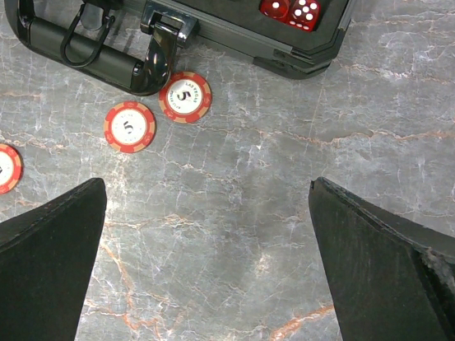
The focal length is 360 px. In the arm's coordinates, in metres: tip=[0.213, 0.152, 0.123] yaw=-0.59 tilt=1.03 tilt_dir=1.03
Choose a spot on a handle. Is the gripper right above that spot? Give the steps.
Handle: at (141, 77)
Going straight down, the gripper lands at: (220, 189)
Gap right in the picture ~ -0.055 m
Gap up in the picture ~ 0.079 m
Picture right, in the arm's axes = (cos(yaw), sin(yaw)) = (cos(-0.59), sin(-0.59)) = (0.831, -0.556)
Picture up, in the arm's axes = (-sin(yaw), cos(yaw)) = (0.556, 0.831)
Move = gap right * picture right + gap up * picture up = -0.055 * (0.831, -0.556) + 0.079 * (0.556, 0.831) = (-0.002, 0.096) m
New position = tip + move = (0.213, 0.152) + (-0.002, 0.096) = (0.211, 0.248) m
Distance to move = sqrt((-0.002)**2 + 0.096**2) = 0.096 m
Lined up (within 0.02 m)? 0.096 >= 0.02, so no
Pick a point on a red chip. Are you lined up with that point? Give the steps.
Red chip: at (187, 93)
Going straight down, the gripper lands at: (220, 189)
Gap right in the picture ~ -0.025 m
Gap up in the picture ~ 0.073 m
Picture right, in the arm's axes = (cos(yaw), sin(yaw)) = (cos(-0.59), sin(-0.59)) = (0.831, -0.556)
Picture up, in the arm's axes = (-sin(yaw), cos(yaw)) = (0.556, 0.831)
Move = gap right * picture right + gap up * picture up = -0.025 * (0.831, -0.556) + 0.073 * (0.556, 0.831) = (0.020, 0.075) m
New position = tip + move = (0.213, 0.152) + (0.020, 0.075) = (0.233, 0.227) m
Distance to move = sqrt(0.020**2 + 0.075**2) = 0.078 m
Lined up (within 0.02 m)? 0.078 >= 0.02, so no
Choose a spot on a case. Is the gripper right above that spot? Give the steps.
Case: at (196, 1)
Going straight down, the gripper lands at: (220, 189)
Gap right in the picture ~ -0.012 m
Gap up in the picture ~ 0.117 m
Picture right, in the arm's axes = (cos(yaw), sin(yaw)) = (cos(-0.59), sin(-0.59)) = (0.831, -0.556)
Picture up, in the arm's axes = (-sin(yaw), cos(yaw)) = (0.556, 0.831)
Move = gap right * picture right + gap up * picture up = -0.012 * (0.831, -0.556) + 0.117 * (0.556, 0.831) = (0.055, 0.104) m
New position = tip + move = (0.213, 0.152) + (0.055, 0.104) = (0.268, 0.256) m
Distance to move = sqrt(0.055**2 + 0.104**2) = 0.118 m
Lined up (within 0.02 m)? 0.118 >= 0.02, so no
